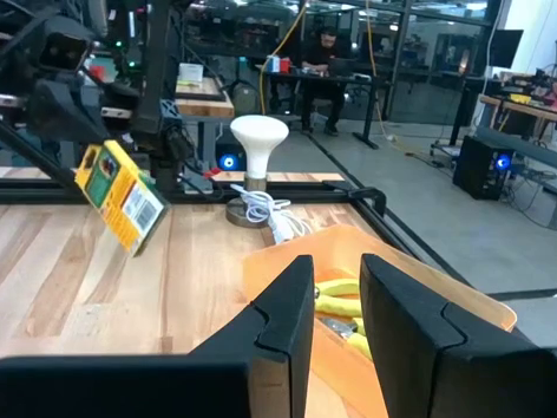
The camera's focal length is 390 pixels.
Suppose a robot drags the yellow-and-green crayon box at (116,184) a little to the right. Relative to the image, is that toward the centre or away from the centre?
toward the centre
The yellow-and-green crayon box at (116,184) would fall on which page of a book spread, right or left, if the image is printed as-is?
left
